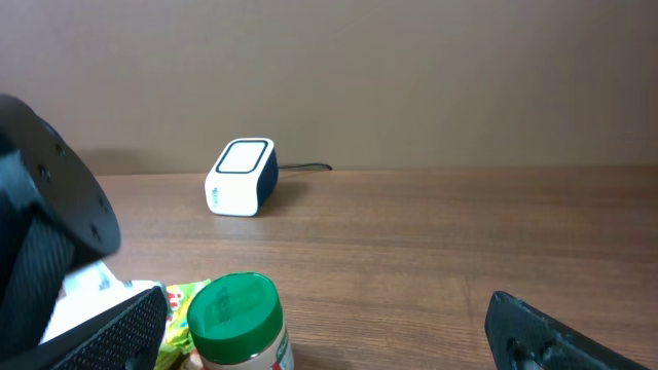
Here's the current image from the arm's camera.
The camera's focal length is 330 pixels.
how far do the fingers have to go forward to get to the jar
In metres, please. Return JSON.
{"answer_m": 0.089}
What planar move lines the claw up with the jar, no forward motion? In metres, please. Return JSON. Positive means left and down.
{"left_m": 0.059, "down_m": 0.104}
